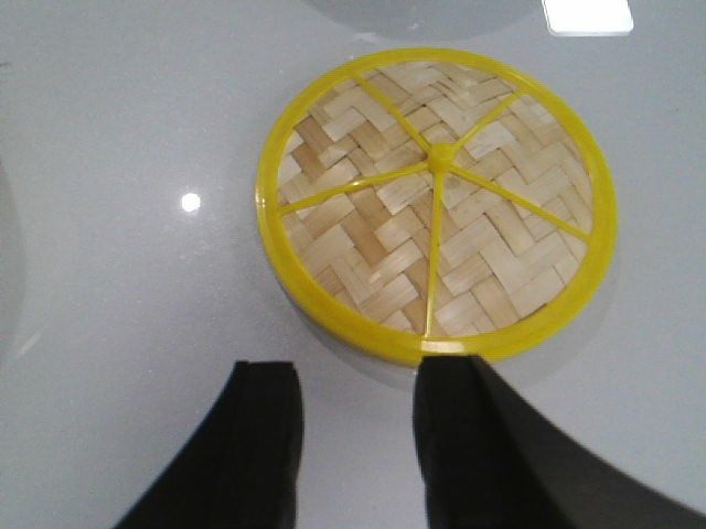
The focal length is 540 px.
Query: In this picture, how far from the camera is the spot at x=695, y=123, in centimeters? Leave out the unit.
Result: 37.6
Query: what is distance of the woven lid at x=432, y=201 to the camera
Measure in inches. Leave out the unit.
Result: 12.0
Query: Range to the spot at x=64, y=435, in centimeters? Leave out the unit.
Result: 28.7
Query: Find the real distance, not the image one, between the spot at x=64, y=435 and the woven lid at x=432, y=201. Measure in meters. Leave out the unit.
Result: 0.233
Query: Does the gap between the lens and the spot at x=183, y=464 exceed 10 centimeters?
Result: No.
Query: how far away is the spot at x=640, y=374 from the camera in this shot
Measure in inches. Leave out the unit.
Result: 12.0
